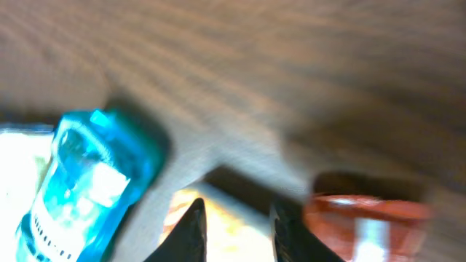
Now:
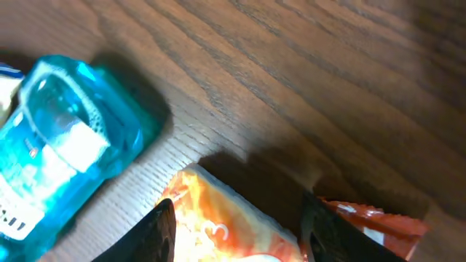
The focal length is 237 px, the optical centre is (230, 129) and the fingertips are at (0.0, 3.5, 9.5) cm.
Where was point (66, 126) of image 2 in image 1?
[89, 167]
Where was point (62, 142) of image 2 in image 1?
[89, 181]
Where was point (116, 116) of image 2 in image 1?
[125, 151]
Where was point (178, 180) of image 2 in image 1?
[177, 199]
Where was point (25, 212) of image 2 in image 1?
[69, 244]
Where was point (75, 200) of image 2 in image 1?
[107, 228]
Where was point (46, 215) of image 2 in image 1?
[87, 244]
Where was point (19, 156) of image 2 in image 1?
[58, 198]
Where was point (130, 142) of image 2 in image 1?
[140, 170]
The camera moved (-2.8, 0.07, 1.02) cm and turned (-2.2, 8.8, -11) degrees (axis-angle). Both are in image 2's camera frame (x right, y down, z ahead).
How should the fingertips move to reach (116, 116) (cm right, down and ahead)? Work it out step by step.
Same point in image 1: (125, 151)
Lens distortion: small
With the camera's turn undone = (125, 151) rotated by (2.2, -8.8, 11) degrees = (77, 118)
Shift in x = 77 − 116 = -39 px
Pixels from centre = 77 − 230 = -153 px
Depth = (focal length × move right − pixels from centre × move ahead) ÷ shift = (237 × (-2.8) − (-153) × 1.02) ÷ (-39) = (-663.6 − (-156.06)) ÷ (-39) = -507.54 ÷ (-39) = 13.0 cm
Right of the camera = (x − centre x) × depth ÷ focal length = (116 − 230) × 13.0 ÷ 237 = -6.3 cm
Down from the camera = (y − centre y) × depth ÷ focal length = (116 − 129) × 13.0 ÷ 237 = -0.7 cm
From the fingertips = (right, down, depth) − fingertips = (-6.3, -0.7, 13.0) − (0.0, 3.5, 9.5) = (-6.3, -4.2, 3.5) cm
Would the fingertips close on that exact spot? no
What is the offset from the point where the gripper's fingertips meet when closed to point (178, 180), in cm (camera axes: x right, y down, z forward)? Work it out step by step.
Same point in image 1: (177, 199)
Lens distortion: small
With the camera's turn undone = (177, 199) rotated by (2.2, -8.8, 11) degrees = (126, 177)
Shift in x = 126 − 178 = -52 px
Pixels from centre = 126 − 230 = -104 px
Depth = (focal length × move right − pixels from centre × move ahead) ÷ shift = (237 × (-2.8) − (-104) × 1.02) ÷ (-52) = (-663.6 − (-106.08)) ÷ (-52) = -557.52 ÷ (-52) = 10.7 cm
Right of the camera = (x − centre x) × depth ÷ focal length = (178 − 230) × 10.7 ÷ 237 = -2.3 cm
Down from the camera = (y − centre y) × depth ÷ focal length = (180 − 129) × 10.7 ÷ 237 = 2.3 cm
From the fingertips = (right, down, depth) − fingertips = (-2.3, 2.3, 10.7) − (0.0, 3.5, 9.5) = (-2.3, -1.2, 1.2) cm
Would the fingertips close on that exact spot? no
